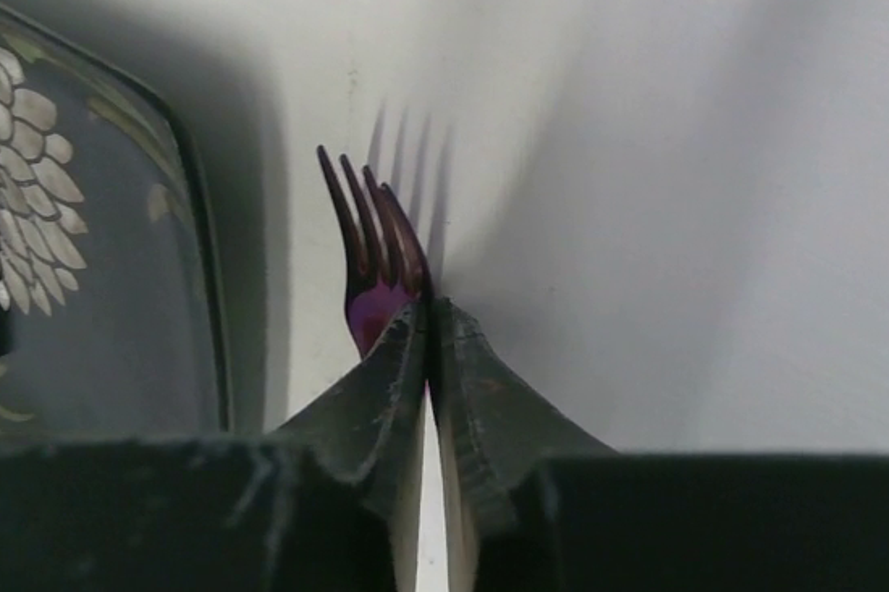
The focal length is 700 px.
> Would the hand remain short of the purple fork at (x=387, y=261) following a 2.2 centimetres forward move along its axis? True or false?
false
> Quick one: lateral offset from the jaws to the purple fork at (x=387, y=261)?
My estimate is 1.1 centimetres to the left.
